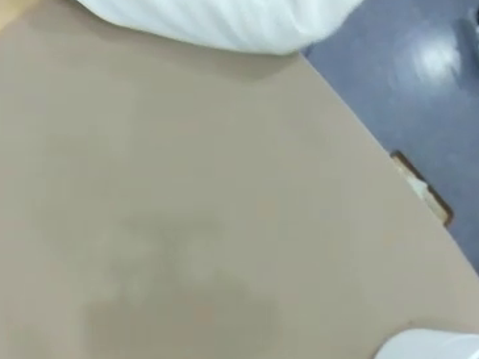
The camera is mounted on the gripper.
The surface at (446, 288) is 0.0 centimetres above the work surface.
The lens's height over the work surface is 42.0 centimetres.
